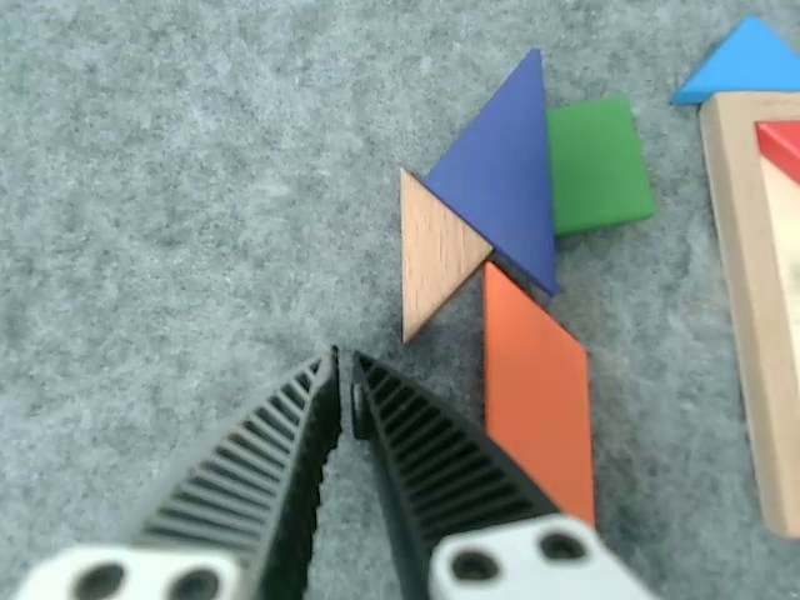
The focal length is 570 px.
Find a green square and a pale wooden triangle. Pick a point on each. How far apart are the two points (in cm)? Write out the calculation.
Green square: pixel (598, 165), depth ~ 14.3 cm
Pale wooden triangle: pixel (430, 250), depth ~ 13.5 cm
Offset in the image plane ~ 4.8 cm
Depth offset = 14.3 - 13.5 = 0.8 cm
Total distance = sqrt(offset in the image plane**2 + depth offset**2) = sqrt(4.8**2 + 0.8**2) = 4.9 cm
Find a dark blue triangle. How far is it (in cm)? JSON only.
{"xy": [508, 189], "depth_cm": 13.6}
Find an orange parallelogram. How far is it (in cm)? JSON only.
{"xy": [539, 388], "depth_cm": 12.8}
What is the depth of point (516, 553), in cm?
7.1
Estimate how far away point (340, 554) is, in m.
0.135
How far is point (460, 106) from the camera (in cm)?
15.5
